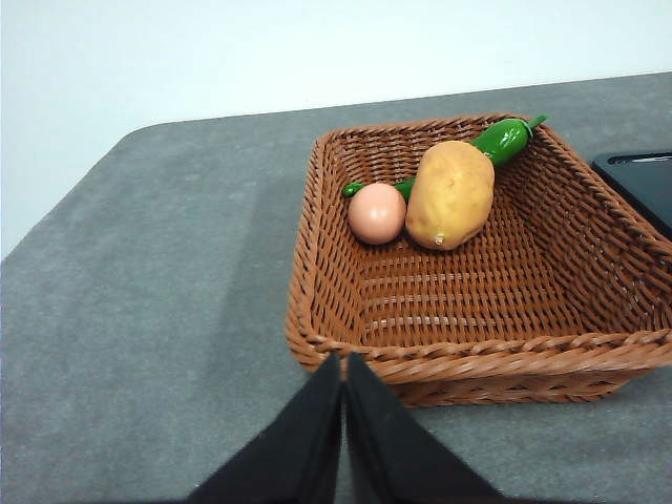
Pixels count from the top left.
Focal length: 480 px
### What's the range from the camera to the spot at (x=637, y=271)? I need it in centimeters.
25.0 cm

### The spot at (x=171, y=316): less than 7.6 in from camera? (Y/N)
N

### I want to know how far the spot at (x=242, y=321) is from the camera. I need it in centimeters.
32.1 cm

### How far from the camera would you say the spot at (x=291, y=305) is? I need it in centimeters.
23.3 cm

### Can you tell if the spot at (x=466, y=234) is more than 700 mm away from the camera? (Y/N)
N

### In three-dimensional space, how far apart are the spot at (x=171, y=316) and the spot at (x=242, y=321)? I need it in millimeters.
52 mm

